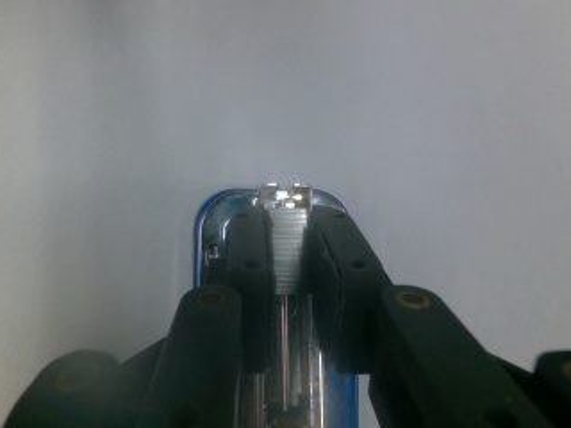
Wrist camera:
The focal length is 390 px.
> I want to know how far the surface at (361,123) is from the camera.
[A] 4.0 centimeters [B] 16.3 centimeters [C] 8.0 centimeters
B
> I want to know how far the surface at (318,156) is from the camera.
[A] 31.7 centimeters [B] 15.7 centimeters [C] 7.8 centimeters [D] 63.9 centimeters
B
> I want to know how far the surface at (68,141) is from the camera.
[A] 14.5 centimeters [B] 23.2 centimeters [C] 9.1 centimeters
A
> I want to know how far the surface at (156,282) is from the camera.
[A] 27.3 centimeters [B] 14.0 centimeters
B
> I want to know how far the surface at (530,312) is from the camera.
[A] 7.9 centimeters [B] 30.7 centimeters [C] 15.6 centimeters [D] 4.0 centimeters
C
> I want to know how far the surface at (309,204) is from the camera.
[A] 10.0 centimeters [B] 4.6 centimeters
A
